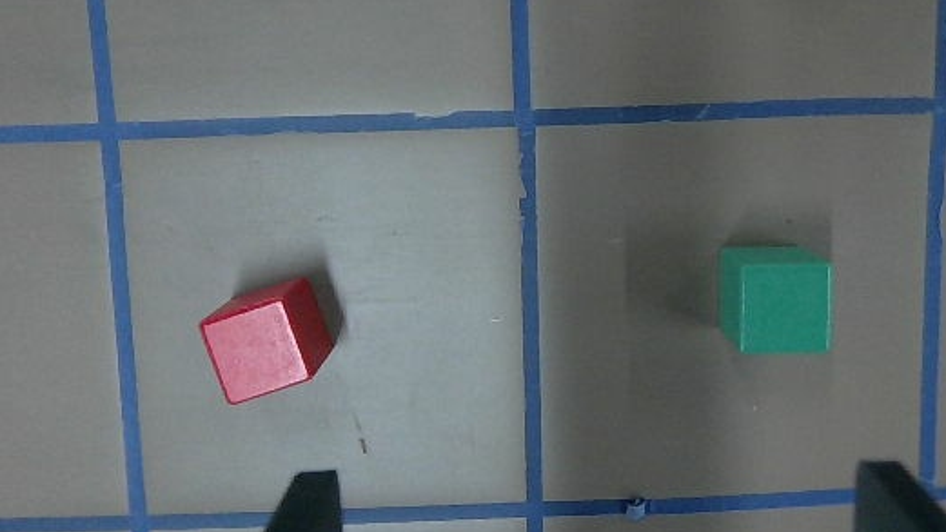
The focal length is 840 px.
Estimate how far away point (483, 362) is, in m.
0.504
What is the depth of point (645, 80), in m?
0.485
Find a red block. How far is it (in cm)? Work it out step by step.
Position in the image: (269, 342)
Opposite edges: (212, 358), (324, 321)
Apparent size = sqrt((324 - 212)^2 + (358 - 321)^2) = 118 px
True size ≈ 6.5 cm
Depth = focal length * true size / apparent size = 840 * 6.5 / 118 = 46.3 cm
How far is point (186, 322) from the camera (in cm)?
49.8
